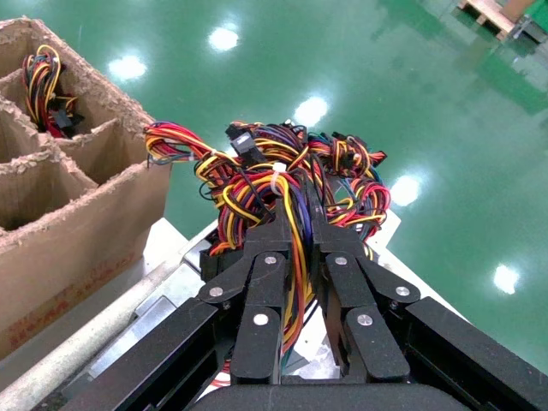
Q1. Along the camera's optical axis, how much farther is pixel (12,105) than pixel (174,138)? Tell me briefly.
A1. Looks like 6.3 cm.

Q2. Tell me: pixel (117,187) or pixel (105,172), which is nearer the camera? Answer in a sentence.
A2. The nearer one is pixel (117,187).

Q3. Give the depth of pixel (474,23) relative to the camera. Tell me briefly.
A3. About 426.8 cm from the camera.

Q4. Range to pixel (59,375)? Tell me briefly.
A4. 32.6 cm from the camera.

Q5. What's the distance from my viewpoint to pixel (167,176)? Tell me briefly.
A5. Roughly 45.9 cm.

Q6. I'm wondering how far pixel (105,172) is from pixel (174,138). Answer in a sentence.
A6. It comes to 20.6 cm.

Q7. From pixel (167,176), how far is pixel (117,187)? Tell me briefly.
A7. Close to 8.0 cm.

